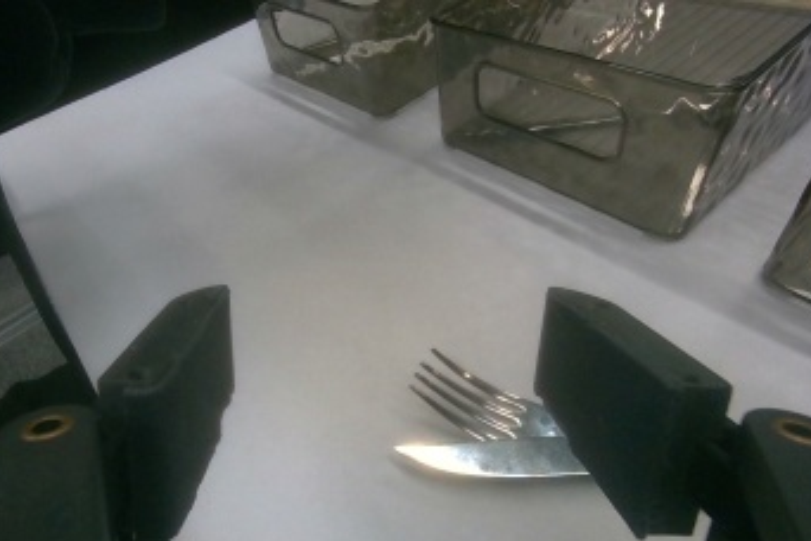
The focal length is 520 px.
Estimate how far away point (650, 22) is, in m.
0.376
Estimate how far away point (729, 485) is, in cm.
6.3
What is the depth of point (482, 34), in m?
0.250
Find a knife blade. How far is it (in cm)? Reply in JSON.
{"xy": [532, 456], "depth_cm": 18.1}
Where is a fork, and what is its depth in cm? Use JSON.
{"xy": [492, 414], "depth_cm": 19.8}
